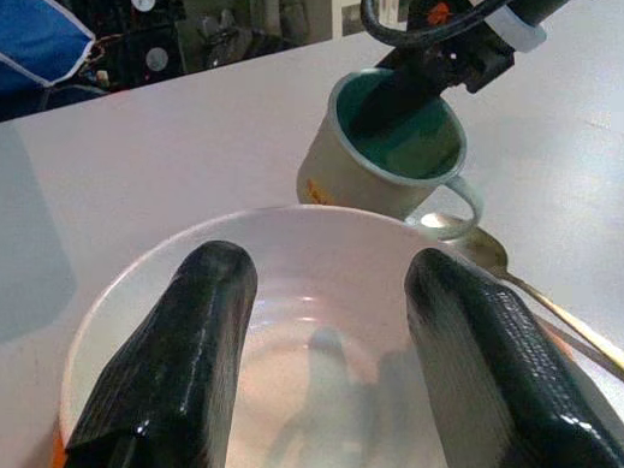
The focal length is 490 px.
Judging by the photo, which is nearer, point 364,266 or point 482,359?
point 482,359

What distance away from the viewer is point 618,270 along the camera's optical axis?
0.286m

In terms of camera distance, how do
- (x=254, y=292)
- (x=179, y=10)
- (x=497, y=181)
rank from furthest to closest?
(x=179, y=10)
(x=497, y=181)
(x=254, y=292)

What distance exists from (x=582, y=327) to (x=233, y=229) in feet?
0.595

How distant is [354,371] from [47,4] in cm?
70.6

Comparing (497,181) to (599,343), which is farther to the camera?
(497,181)

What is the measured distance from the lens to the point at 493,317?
2.76 inches

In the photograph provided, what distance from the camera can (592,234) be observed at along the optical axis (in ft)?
1.033

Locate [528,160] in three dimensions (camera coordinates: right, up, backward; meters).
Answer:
(0.173, 0.059, -0.397)

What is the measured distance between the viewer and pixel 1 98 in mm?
642

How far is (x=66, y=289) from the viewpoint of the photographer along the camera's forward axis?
29.2 cm

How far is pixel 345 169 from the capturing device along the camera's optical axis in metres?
0.267

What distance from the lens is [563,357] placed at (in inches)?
2.59

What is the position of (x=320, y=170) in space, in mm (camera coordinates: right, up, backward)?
(5, 37, -283)

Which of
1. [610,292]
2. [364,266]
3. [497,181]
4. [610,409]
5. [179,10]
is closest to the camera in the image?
[610,409]

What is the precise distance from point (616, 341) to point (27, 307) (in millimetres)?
318

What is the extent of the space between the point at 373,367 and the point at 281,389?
0.040m

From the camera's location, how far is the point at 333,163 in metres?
0.272

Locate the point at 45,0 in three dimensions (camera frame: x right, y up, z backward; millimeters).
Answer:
(-374, 327, -659)

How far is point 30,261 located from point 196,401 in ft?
1.025

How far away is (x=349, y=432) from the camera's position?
0.638ft

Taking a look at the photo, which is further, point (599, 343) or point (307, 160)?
point (307, 160)

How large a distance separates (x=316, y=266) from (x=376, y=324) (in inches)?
1.48
